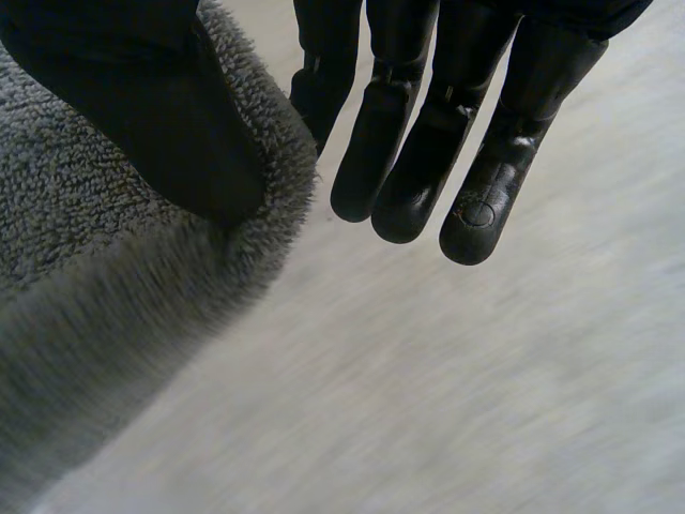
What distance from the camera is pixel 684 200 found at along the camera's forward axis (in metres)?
0.573

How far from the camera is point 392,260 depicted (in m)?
0.535

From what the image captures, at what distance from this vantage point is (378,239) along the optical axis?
0.539 metres

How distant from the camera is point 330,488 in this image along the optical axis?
48.8 cm

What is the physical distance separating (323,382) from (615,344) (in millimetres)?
377

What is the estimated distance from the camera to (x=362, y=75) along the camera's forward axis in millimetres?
574

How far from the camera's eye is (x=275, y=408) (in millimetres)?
498

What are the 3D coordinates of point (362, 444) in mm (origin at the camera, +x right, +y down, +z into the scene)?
(28, 227, 498)

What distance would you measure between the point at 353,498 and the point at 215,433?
17.8cm

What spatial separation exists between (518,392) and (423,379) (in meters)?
0.121

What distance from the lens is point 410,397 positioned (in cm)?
51.0

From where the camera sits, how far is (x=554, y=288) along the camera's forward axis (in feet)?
1.780

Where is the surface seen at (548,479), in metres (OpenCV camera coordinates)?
(0.254, 0.273, 0.505)

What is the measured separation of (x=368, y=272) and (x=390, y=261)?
0.101 feet

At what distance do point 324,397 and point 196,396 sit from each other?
0.496ft

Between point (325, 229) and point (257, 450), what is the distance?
27.5 centimetres

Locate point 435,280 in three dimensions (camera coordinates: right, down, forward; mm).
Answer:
(122, 33, 535)

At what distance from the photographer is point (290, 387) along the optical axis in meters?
0.503
